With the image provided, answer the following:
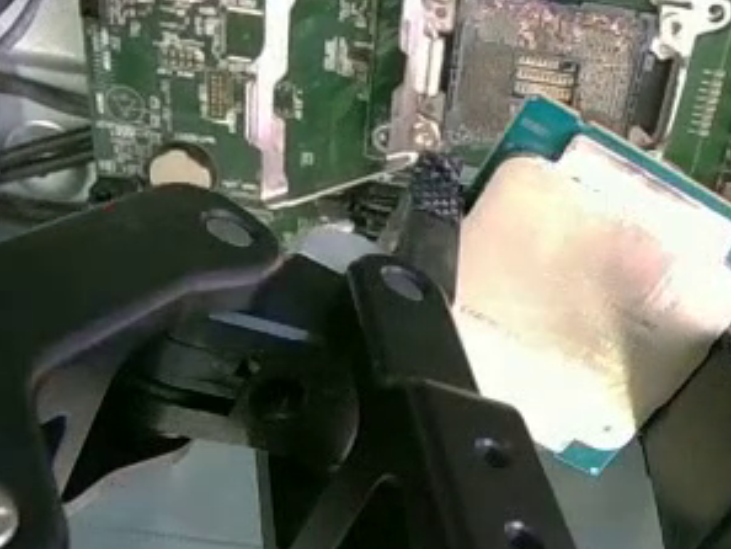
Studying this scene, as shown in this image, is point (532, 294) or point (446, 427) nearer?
point (446, 427)

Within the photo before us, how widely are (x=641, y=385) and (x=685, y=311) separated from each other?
1.4cm

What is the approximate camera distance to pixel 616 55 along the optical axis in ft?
0.97

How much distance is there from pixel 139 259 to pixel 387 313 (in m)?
0.03

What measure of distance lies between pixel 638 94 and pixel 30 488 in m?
0.27

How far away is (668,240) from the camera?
0.13 m

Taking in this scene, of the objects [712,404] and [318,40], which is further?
[318,40]

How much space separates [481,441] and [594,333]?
2.44 inches

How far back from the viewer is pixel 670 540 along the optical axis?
0.13m

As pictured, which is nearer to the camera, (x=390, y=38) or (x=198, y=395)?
(x=198, y=395)

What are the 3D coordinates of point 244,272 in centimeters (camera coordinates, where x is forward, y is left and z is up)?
(10.4, 1.2, 0.0)

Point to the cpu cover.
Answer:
[279, 75]

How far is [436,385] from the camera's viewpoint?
92 mm

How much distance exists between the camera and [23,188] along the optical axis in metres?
0.37

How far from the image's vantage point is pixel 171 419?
0.11 meters

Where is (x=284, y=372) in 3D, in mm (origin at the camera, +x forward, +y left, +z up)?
(107, 9, -11)

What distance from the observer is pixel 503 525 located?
3.01 inches

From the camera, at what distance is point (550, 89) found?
1.007ft
